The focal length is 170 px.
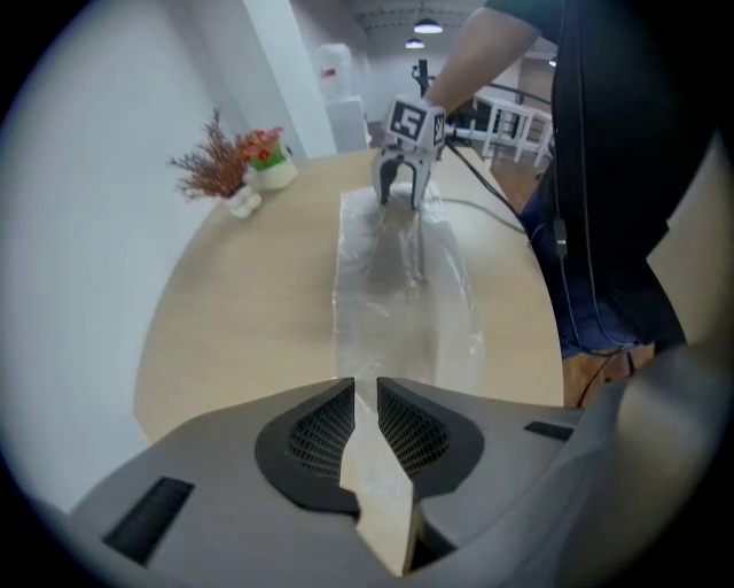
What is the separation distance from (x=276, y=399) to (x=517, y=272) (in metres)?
0.351

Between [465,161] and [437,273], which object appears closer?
[437,273]

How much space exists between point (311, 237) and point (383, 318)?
0.228 meters

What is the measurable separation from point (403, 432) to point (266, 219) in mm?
516

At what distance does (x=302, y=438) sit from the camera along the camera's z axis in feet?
0.197

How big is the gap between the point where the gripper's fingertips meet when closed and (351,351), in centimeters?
12.5

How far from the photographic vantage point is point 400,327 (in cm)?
23.1

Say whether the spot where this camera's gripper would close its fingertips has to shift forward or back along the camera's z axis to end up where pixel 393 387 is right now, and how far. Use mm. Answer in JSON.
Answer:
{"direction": "back", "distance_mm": 19}

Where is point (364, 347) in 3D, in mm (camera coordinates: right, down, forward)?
(-1, 77, 228)

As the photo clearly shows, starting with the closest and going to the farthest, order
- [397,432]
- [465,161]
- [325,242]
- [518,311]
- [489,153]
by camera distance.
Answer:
[397,432], [518,311], [325,242], [465,161], [489,153]

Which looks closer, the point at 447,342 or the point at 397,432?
the point at 397,432

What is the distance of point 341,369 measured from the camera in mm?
220

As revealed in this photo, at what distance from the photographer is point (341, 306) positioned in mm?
261

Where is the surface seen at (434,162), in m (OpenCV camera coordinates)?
(0.119, -0.221, 0.246)

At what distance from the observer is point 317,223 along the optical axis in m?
0.361

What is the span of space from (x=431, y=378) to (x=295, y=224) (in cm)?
40.3

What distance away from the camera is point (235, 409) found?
63 millimetres

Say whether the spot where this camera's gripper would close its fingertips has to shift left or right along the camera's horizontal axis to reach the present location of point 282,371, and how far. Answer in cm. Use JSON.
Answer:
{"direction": "left", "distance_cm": 13.0}

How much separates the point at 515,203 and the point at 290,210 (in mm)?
2243

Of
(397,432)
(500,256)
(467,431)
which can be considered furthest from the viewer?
(500,256)

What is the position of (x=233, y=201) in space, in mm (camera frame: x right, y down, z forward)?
(-364, -248, 381)

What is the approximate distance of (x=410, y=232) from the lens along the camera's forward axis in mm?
302

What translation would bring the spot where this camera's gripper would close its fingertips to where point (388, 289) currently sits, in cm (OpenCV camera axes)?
(2.7, -5.5, 15.0)

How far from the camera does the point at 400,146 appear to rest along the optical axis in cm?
24.3

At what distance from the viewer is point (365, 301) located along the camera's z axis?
25.8 centimetres

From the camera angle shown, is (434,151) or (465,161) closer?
(434,151)

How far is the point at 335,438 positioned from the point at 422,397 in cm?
6.2
